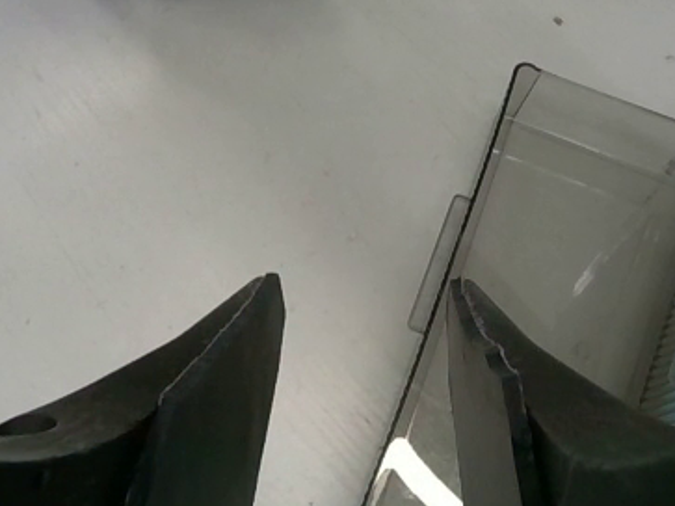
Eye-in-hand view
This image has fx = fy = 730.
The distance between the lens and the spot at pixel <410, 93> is 41.8 cm.
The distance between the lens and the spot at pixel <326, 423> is 35.1 cm.
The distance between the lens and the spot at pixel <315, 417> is 35.2 cm.
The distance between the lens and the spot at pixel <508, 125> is 41.2 cm.
